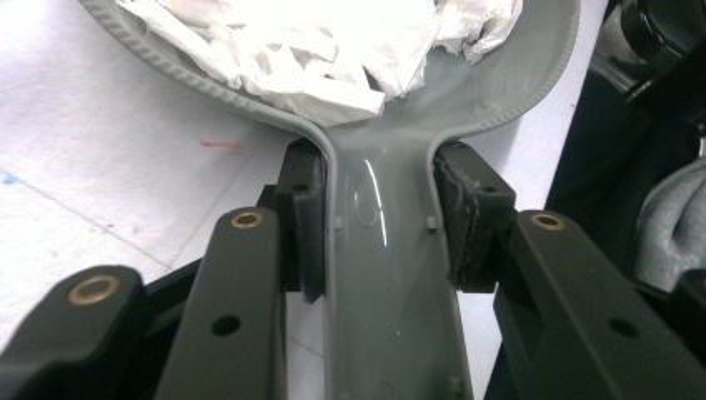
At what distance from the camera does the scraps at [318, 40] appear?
105 mm

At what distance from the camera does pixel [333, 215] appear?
86 mm

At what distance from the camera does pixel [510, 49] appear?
129 mm

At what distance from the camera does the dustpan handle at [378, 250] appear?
85 mm

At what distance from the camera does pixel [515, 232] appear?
76 mm

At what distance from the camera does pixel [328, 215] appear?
88 mm

